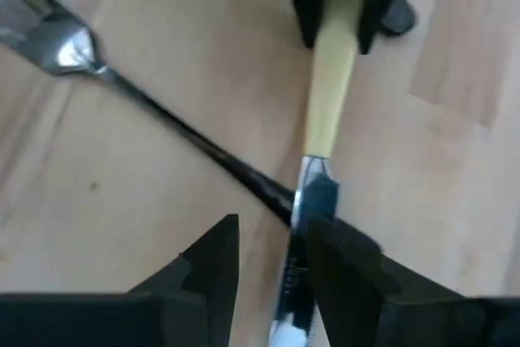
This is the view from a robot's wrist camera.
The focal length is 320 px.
How far left/right must the TCP travel to sit in line with the cream handle at (x=336, y=42)? Reply in plain English.
=> Seen from the wrist camera, the cream handle at (x=336, y=42) is offset from the fingertips by 2.6 cm right.
What depth does the camera see the cream handle at (x=336, y=42) at? Reply in plain English.
=> The distance between the lens and the cream handle at (x=336, y=42) is 12.5 cm.
Report the cream handle at (x=336, y=42)'s offset above or below the gripper's aim line in the tool frame. Reply in plain English.
=> The up/down move of the end effector in its own frame that lines it up with the cream handle at (x=336, y=42) is 6.1 cm up.
